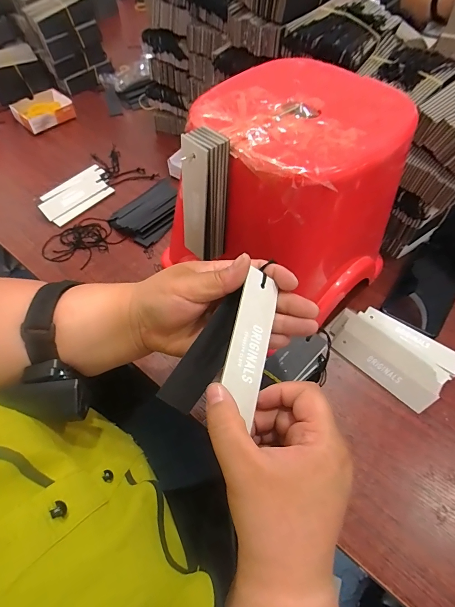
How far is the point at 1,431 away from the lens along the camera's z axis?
19.5 centimetres

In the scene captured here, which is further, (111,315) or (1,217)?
(1,217)

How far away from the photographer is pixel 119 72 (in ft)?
2.855

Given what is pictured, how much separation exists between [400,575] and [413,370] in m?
0.211

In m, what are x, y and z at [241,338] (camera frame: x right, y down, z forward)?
(0.009, 0.026, 0.224)

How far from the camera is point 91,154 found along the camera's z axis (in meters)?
0.684

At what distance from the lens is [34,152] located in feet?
2.288

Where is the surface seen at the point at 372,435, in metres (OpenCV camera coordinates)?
(0.167, 0.156, 0.367)

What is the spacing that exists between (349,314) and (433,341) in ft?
0.371

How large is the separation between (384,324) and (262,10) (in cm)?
46.1

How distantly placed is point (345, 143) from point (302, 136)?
3.9 cm

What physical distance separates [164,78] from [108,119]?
0.180 meters

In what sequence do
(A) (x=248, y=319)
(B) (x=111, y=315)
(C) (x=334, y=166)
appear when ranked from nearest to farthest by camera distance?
1. (A) (x=248, y=319)
2. (B) (x=111, y=315)
3. (C) (x=334, y=166)

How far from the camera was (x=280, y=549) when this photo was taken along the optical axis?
0.515 ft

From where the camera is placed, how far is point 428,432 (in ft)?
1.208

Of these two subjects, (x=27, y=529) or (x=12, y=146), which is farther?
(x=12, y=146)

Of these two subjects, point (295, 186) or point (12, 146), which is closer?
point (295, 186)

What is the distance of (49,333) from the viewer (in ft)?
0.842

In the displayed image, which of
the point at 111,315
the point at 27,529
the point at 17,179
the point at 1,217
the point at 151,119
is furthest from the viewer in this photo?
the point at 151,119

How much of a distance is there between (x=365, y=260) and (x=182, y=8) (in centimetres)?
53.6

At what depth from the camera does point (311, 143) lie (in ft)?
1.030

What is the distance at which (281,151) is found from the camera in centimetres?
30.0

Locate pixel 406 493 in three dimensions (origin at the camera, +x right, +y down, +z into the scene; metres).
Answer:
(0.187, 0.202, 0.328)
